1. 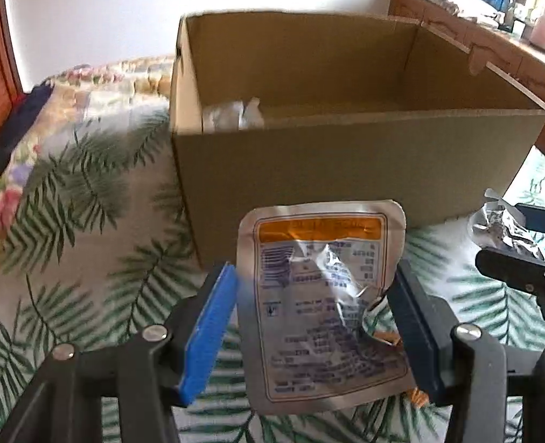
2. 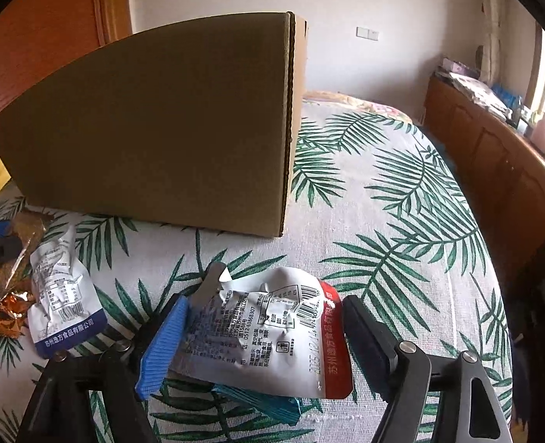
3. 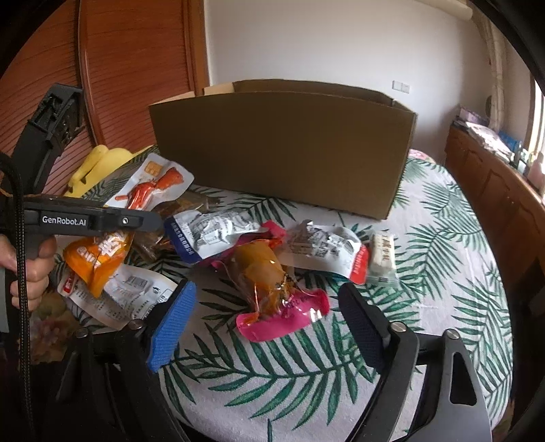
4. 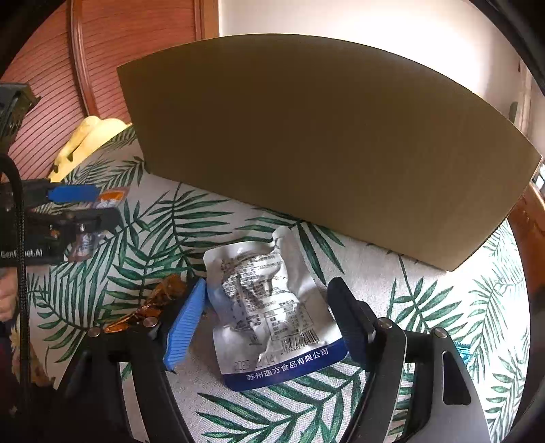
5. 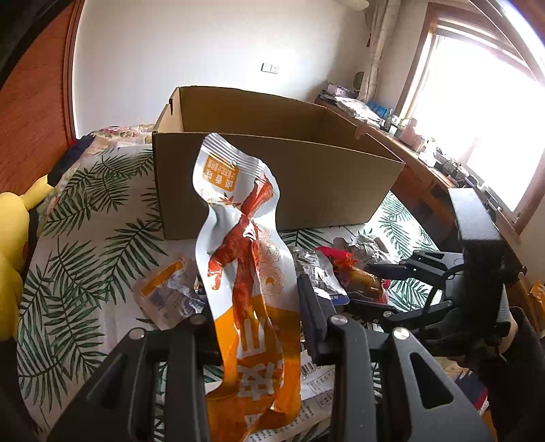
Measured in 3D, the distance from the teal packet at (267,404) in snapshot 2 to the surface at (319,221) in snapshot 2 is 11.7cm.
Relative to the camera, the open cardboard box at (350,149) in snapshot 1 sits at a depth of 17.5cm.
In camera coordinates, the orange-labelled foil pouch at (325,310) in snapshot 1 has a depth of 11.9cm.
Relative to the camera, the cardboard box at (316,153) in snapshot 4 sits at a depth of 10.5cm.
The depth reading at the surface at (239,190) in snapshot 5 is 11.4cm.
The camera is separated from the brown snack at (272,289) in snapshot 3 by 12.5cm.
